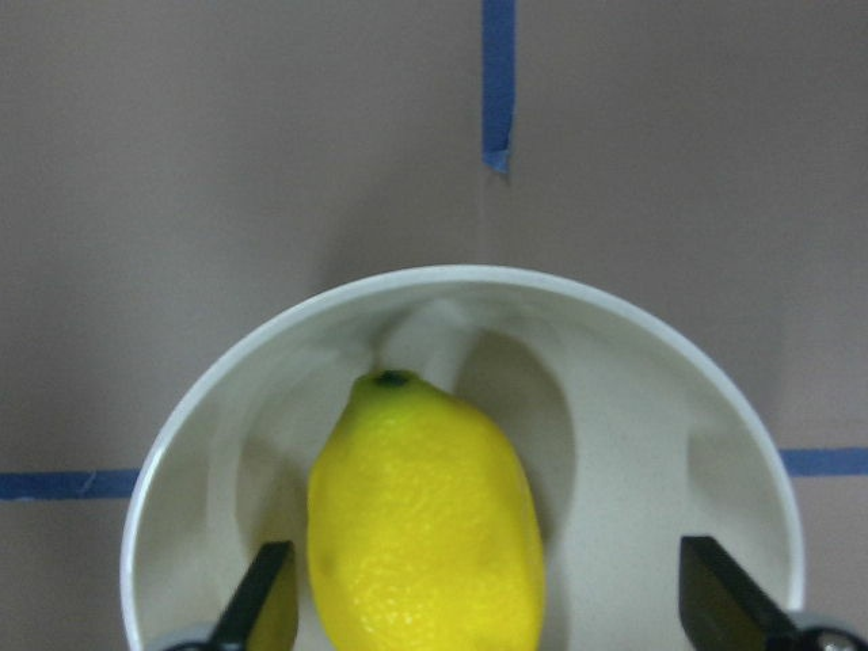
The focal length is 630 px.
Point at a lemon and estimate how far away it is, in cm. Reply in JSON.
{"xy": [426, 548], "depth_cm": 14.8}
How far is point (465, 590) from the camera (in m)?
0.149
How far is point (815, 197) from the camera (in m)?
0.193
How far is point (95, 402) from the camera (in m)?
0.207
